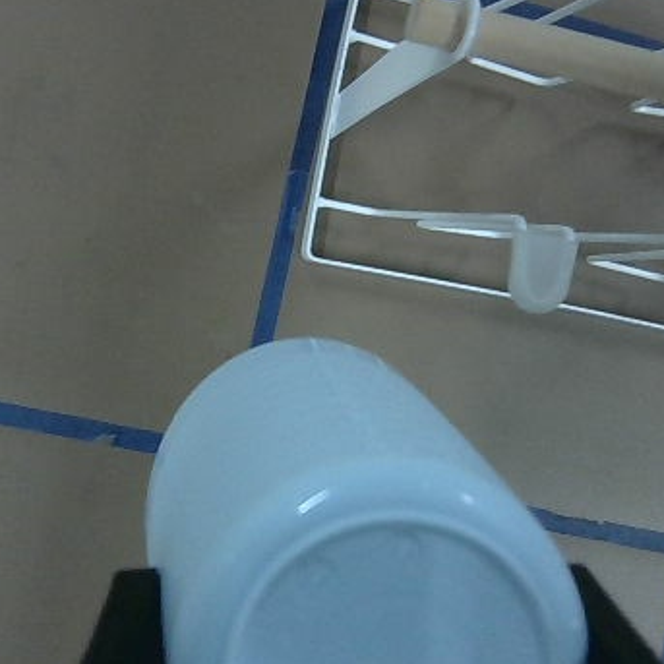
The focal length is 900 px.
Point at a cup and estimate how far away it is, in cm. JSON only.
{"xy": [355, 593], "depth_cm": 13.2}
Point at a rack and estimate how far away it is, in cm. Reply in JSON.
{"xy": [589, 57], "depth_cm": 26.0}
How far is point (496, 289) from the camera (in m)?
0.434
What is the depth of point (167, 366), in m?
0.414
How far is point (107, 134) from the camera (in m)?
0.406
